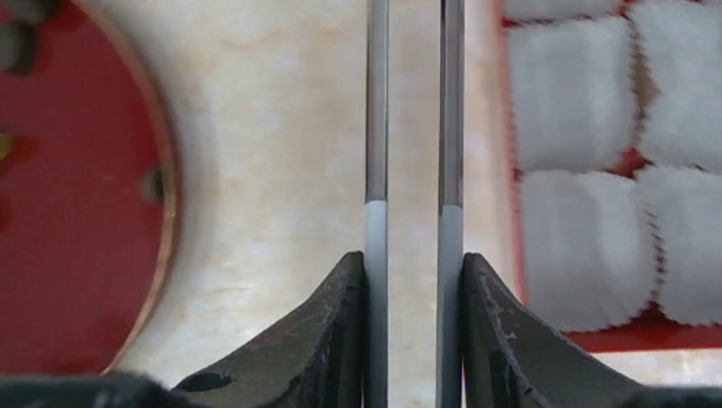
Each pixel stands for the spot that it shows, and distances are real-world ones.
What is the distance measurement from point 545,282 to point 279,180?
17.1 centimetres

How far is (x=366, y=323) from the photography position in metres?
0.124

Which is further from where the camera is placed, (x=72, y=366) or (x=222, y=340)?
(x=72, y=366)

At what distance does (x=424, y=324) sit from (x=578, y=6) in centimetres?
20.2

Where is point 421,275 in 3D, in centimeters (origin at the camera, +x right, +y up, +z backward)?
(3.6, -4.2, -35.1)

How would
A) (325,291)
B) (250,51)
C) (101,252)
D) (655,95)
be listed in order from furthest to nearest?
(101,252), (250,51), (655,95), (325,291)

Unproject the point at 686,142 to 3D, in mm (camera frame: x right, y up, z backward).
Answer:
(174, 33, -298)

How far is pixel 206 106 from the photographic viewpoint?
15.34 inches

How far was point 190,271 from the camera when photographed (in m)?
0.400

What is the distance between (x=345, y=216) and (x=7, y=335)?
261 millimetres

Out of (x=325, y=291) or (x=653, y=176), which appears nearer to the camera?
(x=325, y=291)

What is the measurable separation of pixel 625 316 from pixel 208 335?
0.256 m

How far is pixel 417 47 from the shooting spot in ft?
1.131

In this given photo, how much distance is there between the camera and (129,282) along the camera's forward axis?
0.410 meters

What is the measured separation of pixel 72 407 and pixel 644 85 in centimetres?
32.4

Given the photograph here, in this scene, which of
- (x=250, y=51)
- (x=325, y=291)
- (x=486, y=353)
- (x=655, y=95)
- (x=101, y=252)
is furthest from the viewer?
(x=101, y=252)

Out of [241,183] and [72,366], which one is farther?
[72,366]

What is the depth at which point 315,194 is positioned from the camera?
37.0 cm

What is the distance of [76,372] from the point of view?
0.425 meters

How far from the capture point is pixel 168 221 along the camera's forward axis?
0.372 m

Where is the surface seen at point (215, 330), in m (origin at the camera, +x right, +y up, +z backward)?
(-0.092, -0.081, -0.397)

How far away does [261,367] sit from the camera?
3.22 inches

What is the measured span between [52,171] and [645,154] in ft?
1.248
